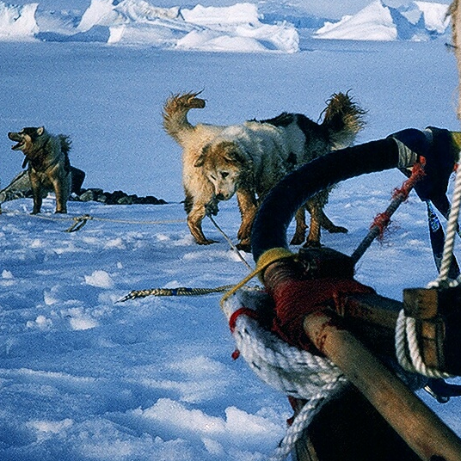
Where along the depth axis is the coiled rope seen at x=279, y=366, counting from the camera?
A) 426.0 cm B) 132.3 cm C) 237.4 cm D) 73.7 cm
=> D) 73.7 cm
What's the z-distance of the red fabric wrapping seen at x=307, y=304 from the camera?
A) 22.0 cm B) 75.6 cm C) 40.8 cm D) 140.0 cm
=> B) 75.6 cm
